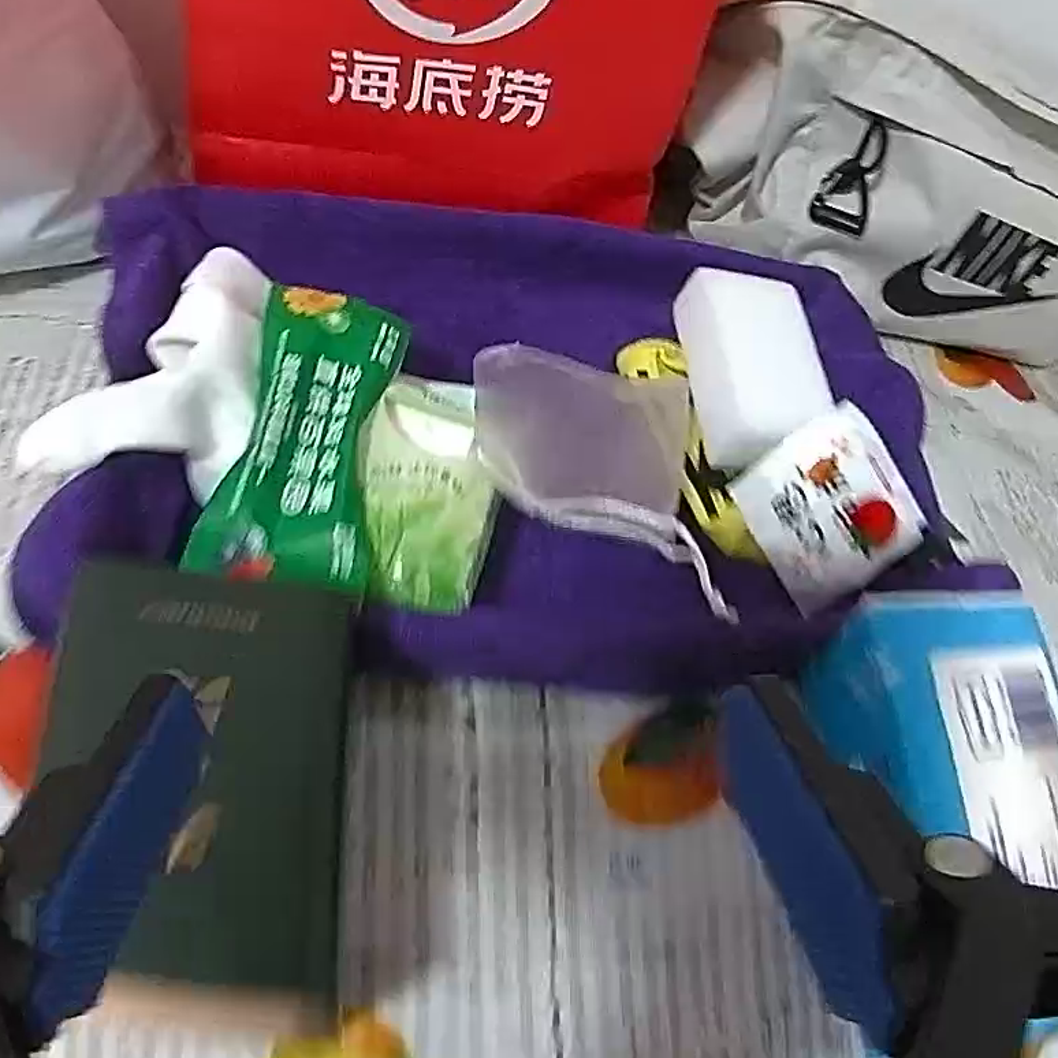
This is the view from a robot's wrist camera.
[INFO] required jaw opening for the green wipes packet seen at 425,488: 0.044 metres
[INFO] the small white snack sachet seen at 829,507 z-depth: 0.296 metres
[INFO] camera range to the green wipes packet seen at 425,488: 0.269 metres
